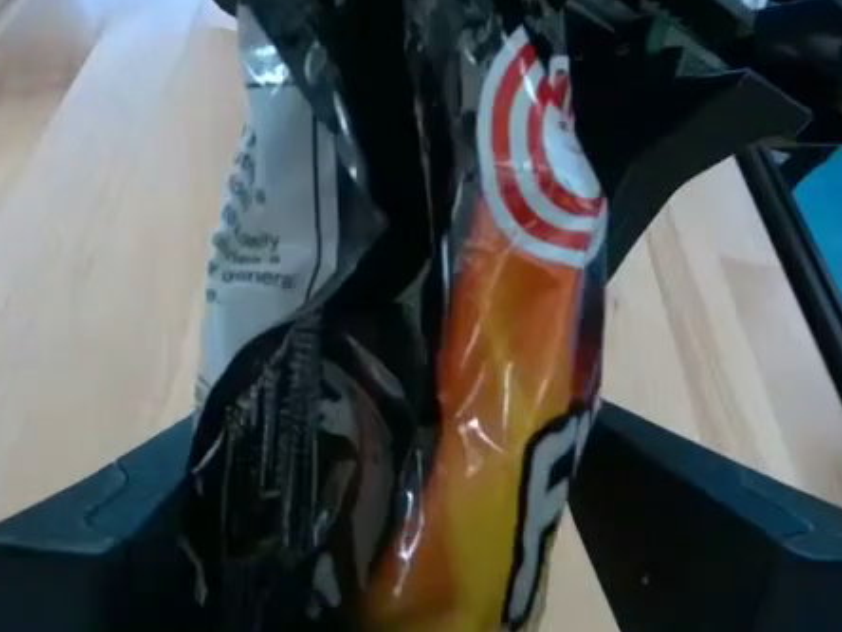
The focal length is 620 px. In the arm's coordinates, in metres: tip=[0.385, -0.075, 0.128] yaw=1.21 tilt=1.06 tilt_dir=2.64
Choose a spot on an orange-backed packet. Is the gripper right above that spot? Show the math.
Orange-backed packet: pixel (457, 583)
Where the gripper would land: (403, 409)
Gap right in the picture ≈ -0.004 m
Gap up in the picture ≈ -0.037 m
Picture right, in the arm's axes = (cos(yaw), sin(yaw)) = (cos(1.21), sin(1.21)) = (0.353, 0.936)
Picture up, in the arm's axes = (-sin(yaw), cos(yaw)) = (-0.936, 0.353)
Move = gap right × picture right + gap up × picture up = -0.004 × (0.353, 0.936) + (-0.037) × (-0.936, 0.353) = (0.033, -0.017) m
Target = tip + move = (0.385, -0.075) + (0.033, -0.017) = (0.418, -0.092) m
Length of the move = √(0.033² + (-0.017)²) = 0.037 m
Lined up (within 0.02 m)? 0.037 ≥ 0.02, so no
